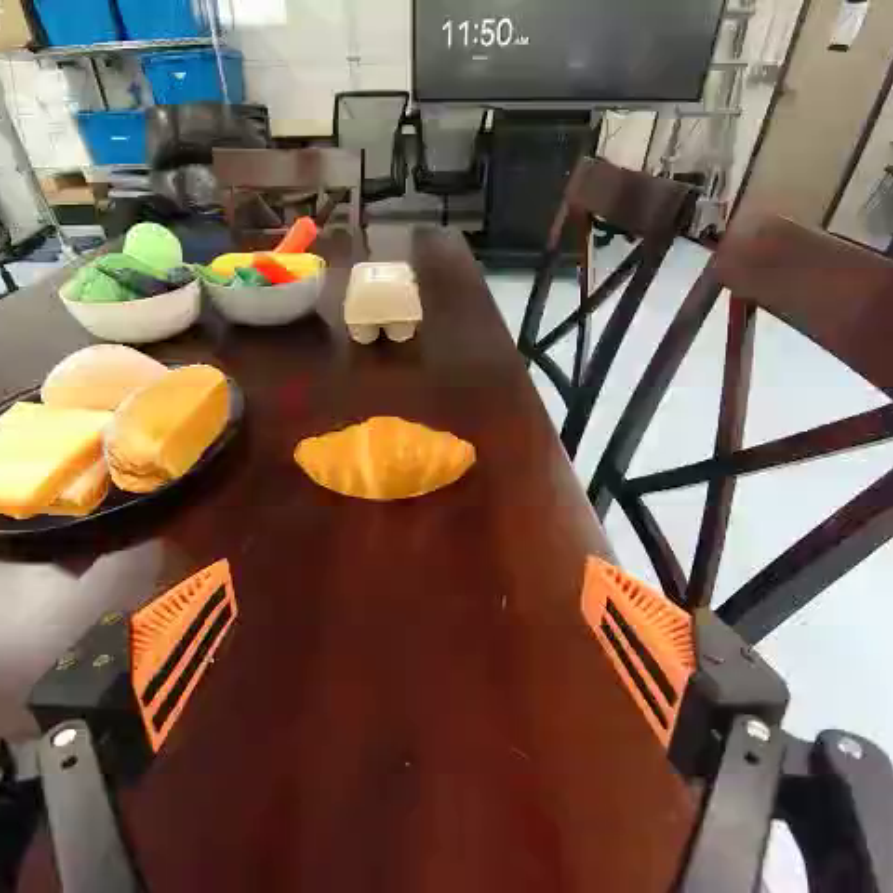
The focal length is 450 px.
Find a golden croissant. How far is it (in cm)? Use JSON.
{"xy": [384, 456], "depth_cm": 33.7}
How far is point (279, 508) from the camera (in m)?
0.35
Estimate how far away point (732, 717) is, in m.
0.11
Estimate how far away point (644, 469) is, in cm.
147.6
